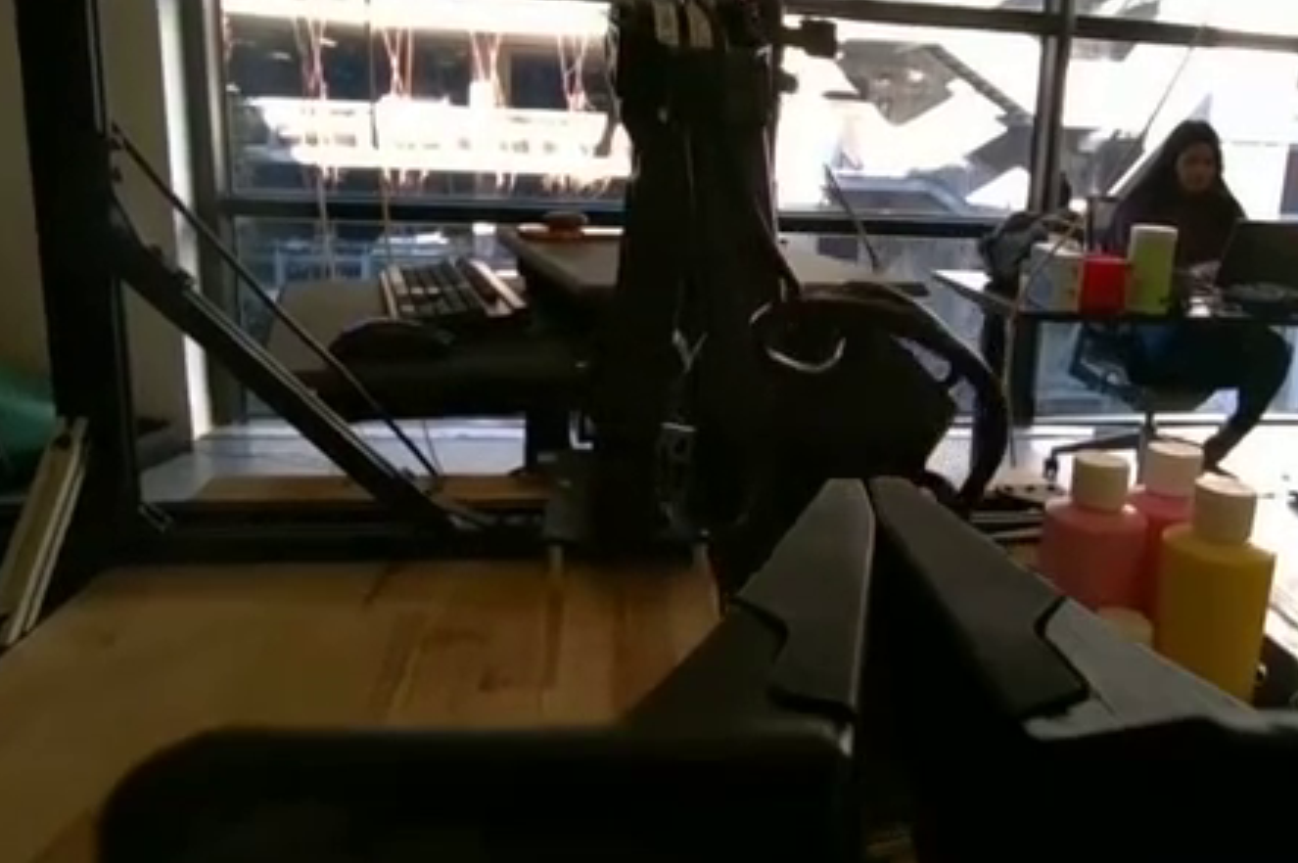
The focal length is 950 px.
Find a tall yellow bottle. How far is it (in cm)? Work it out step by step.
Position in the image: (1214, 567)
Opposite edges: (1160, 577), (1271, 594)
Size in pixels = √((1271 − 1160)² + (594 − 577)²) = 112 px
Actual size ≈ 4.8 cm
Depth = focal length × actual size ÷ size in pixels = 950 × 4.8 ÷ 112 = 40.7 cm
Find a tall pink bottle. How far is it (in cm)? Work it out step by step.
Position in the image: (1096, 523)
Opposite edges: (1043, 531), (1143, 531)
Size in pixels = 1143 − 1043 = 100 px
Actual size ≈ 4.6 cm
Depth = focal length × actual size ÷ size in pixels = 950 × 4.6 ÷ 100 = 43.7 cm
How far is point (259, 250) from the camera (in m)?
3.451
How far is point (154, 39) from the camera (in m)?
3.138
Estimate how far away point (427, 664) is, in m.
0.558
